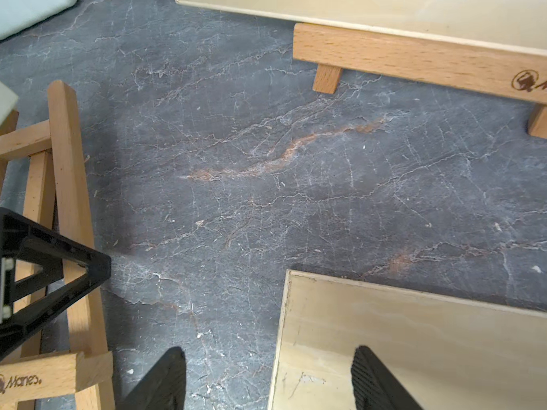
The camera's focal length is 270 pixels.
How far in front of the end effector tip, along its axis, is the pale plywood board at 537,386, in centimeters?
3.1 cm

